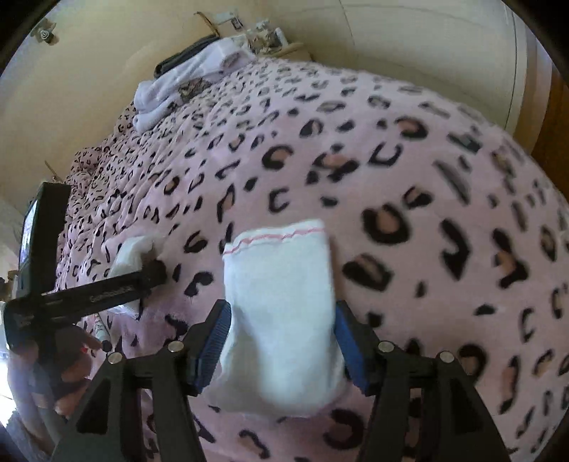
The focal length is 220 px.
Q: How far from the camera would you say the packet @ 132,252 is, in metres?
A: That's 0.20 metres.
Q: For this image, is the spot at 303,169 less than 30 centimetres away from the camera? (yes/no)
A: yes
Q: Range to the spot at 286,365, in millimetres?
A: The camera is 100 millimetres from the spot at 286,365.
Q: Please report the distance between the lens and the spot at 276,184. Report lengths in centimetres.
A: That's 19 centimetres.
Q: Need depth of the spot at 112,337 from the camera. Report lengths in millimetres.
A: 202 millimetres from the camera.
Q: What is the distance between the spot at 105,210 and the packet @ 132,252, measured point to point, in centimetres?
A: Just about 33 centimetres.
